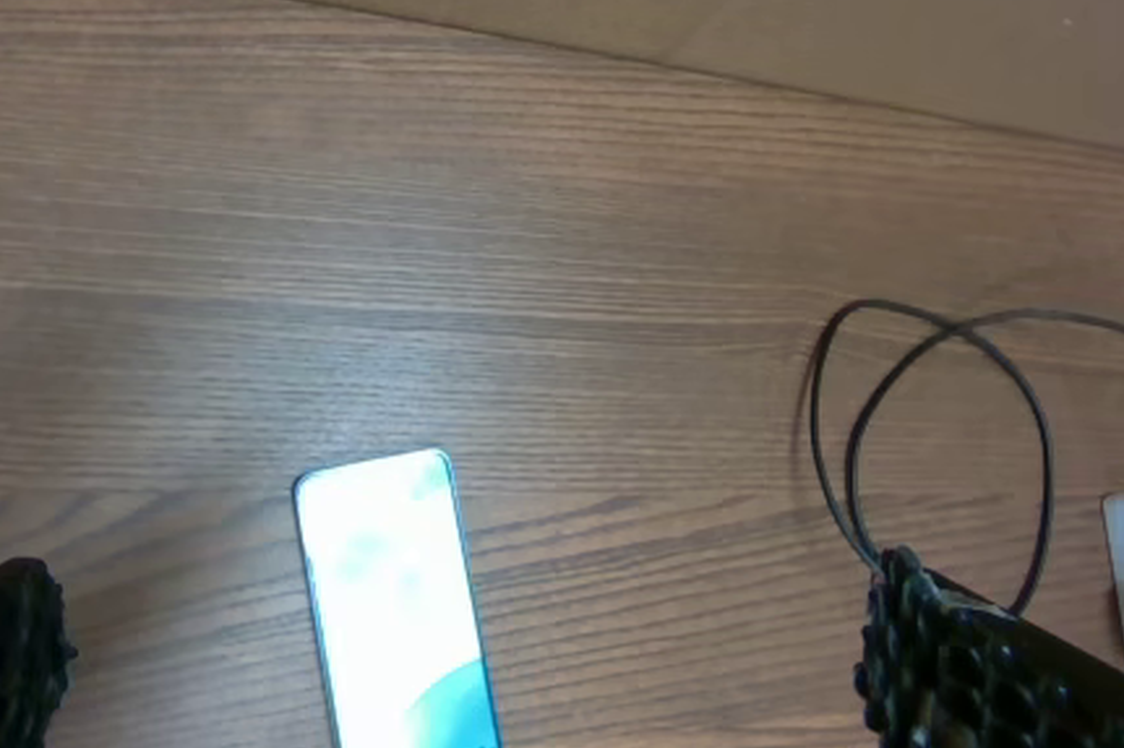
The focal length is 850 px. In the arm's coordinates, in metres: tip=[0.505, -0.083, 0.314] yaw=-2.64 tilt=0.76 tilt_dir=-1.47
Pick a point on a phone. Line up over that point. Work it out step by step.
Phone: at (410, 697)
Spot straight below the gripper: (228, 523)
Offset right in the image ≈ 0.086 m
Offset up in the image ≈ -0.077 m
Image right, in the arm's axes = (cos(yaw), sin(yaw)) = (cos(-2.64), sin(-2.64)) = (-0.877, -0.481)
Image up, in the arm's axes = (-sin(yaw), cos(yaw)) = (0.481, -0.877)
Move = offset right × image right + offset up × image up = 0.086 × (-0.877, -0.481) + (-0.077) × (0.481, -0.877) = (-0.112, 0.026) m
Target = tip + move = (0.505, -0.083) + (-0.112, 0.026) = (0.393, -0.057) m
Distance to move = √((-0.112)² + 0.026²) = 0.115 m
Lined up before the move (within 0.02 m)? 0.115 ≥ 0.02, so no
